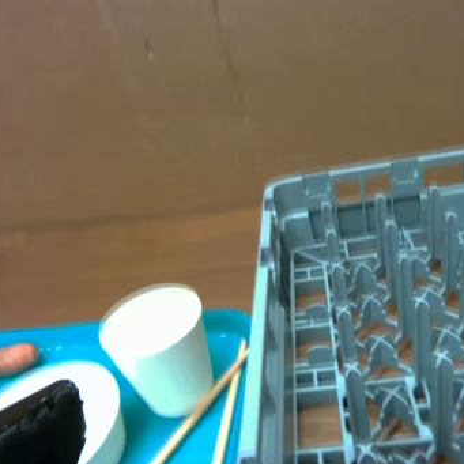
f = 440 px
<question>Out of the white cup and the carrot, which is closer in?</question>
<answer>The white cup is the nearer one.</answer>
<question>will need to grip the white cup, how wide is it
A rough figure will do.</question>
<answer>Roughly 7 centimetres.</answer>
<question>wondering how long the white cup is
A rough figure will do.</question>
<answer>close to 10 centimetres</answer>
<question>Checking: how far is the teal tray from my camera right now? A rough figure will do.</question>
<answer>Somewhere near 46 centimetres.</answer>
